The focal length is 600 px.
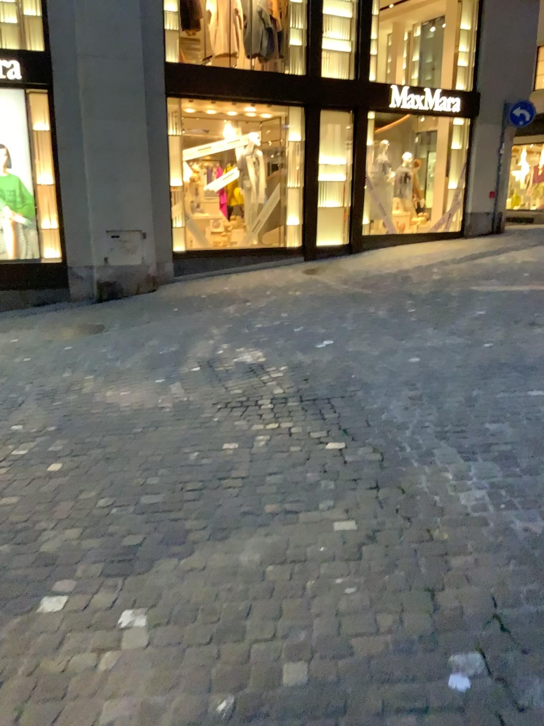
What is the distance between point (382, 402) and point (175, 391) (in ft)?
5.44

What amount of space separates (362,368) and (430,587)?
2913 mm

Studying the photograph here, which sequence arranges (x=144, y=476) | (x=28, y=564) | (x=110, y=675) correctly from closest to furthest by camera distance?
(x=110, y=675) < (x=28, y=564) < (x=144, y=476)

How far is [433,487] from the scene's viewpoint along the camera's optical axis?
281 cm

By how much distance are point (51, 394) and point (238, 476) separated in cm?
249

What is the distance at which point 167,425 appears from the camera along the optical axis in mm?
4008

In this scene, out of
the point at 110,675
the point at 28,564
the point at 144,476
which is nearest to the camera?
the point at 110,675

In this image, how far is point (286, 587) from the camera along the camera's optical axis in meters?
2.14

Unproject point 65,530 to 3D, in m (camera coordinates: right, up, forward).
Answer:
(-0.91, -0.77, 2.66)

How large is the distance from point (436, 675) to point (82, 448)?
261 cm

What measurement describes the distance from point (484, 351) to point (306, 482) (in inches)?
105

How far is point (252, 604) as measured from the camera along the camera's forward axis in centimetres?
206

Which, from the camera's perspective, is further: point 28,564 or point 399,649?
point 28,564

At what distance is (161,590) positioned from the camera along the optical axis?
217cm

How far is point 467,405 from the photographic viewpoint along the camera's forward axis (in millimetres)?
3867

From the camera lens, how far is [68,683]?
5.75ft

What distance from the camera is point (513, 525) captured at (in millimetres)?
2445

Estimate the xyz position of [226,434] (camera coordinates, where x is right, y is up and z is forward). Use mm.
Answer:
(-274, -490, 3752)

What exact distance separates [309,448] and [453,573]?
1.35 m

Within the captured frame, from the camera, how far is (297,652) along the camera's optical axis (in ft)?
5.92

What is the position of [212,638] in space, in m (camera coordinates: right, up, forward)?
(-0.18, -0.89, 1.90)
